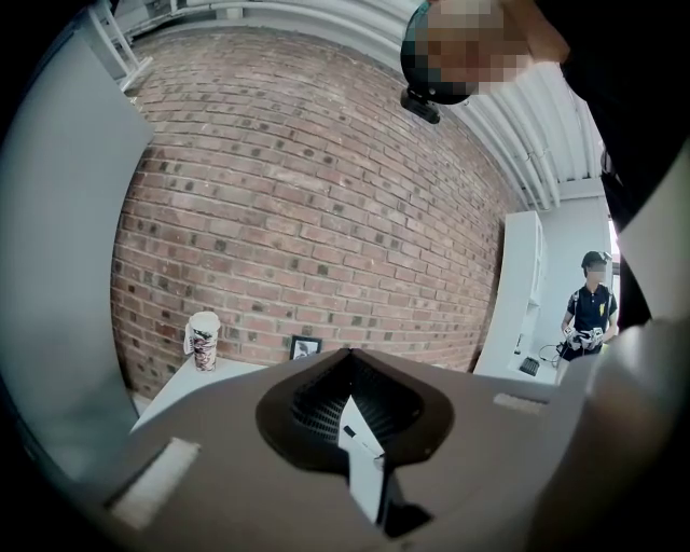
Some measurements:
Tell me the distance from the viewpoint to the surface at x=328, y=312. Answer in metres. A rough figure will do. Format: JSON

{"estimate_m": 0.59}

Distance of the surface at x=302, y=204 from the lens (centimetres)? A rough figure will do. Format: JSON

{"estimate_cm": 52}

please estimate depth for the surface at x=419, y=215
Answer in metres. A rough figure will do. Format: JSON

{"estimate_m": 0.70}

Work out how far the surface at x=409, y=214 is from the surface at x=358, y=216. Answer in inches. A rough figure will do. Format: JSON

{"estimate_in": 10}

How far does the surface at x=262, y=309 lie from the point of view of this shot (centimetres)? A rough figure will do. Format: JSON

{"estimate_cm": 51}

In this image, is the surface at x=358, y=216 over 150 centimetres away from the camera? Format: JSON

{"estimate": false}

